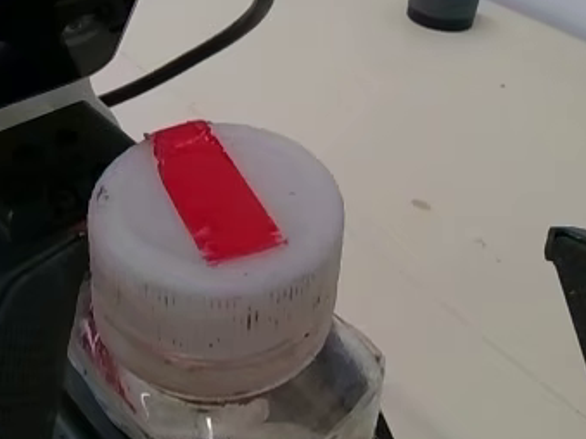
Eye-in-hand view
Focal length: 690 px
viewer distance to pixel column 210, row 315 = 10 cm.
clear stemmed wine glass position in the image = No clear stemmed wine glass visible.
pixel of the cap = column 215, row 251
